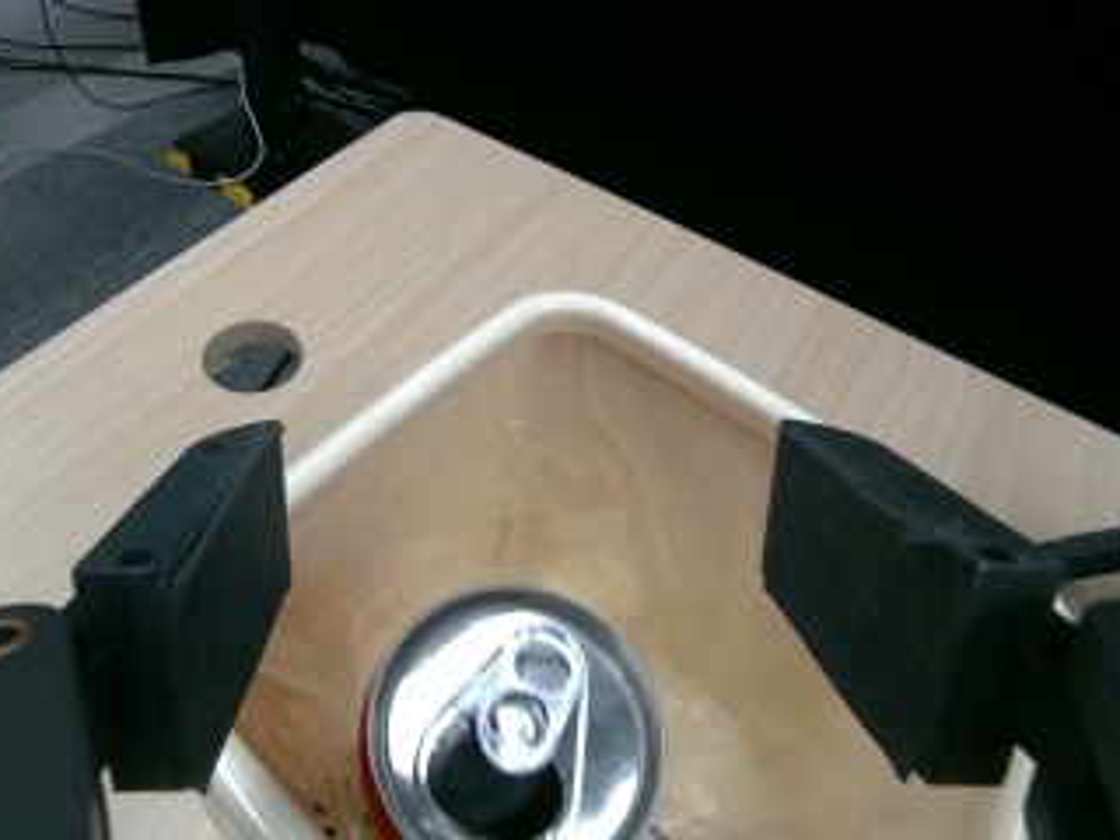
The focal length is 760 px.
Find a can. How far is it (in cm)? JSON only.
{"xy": [512, 726], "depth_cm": 13.7}
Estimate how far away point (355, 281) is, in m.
0.426
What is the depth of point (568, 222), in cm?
47.8
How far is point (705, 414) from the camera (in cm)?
21.4
